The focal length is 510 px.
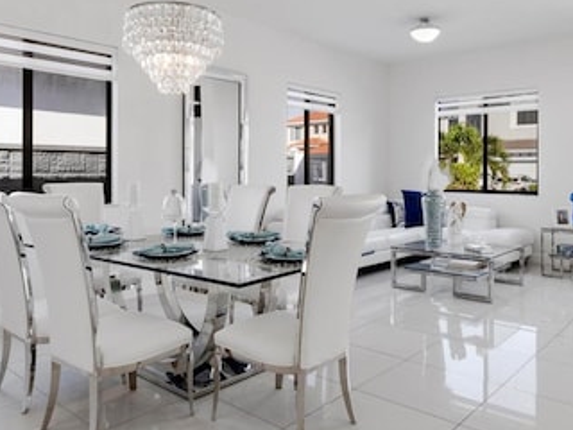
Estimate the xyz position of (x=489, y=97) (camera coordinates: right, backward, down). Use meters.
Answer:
(2.78, -6.89, -1.63)

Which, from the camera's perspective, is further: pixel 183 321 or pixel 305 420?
pixel 183 321

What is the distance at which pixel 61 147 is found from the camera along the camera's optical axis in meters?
4.46

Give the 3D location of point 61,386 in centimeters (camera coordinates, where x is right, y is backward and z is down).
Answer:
(-124, -294, 93)

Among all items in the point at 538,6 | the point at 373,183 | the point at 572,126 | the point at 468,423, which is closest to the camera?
the point at 468,423

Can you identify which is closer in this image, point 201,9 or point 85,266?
point 85,266

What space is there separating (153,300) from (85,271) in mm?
2664

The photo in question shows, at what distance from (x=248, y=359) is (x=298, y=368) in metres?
0.25

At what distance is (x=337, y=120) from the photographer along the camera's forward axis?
7.12m

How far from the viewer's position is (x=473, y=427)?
2467 millimetres

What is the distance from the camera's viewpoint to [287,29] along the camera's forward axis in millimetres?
6001

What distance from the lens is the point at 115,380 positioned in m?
3.02

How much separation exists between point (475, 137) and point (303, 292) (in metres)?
5.82

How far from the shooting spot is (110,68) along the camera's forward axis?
15.0ft

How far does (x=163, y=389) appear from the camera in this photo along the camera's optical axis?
288 cm

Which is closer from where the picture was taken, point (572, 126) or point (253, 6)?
point (253, 6)

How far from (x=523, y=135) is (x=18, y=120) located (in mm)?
6019

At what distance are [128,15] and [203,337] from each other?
213 cm

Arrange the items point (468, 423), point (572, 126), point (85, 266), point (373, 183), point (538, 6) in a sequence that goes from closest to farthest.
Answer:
point (85, 266) → point (468, 423) → point (538, 6) → point (572, 126) → point (373, 183)

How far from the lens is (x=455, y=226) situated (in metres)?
5.32

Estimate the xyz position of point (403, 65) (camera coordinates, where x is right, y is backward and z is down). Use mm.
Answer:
(1803, -7704, -2319)

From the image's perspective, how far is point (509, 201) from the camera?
683cm

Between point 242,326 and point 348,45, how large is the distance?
5167mm
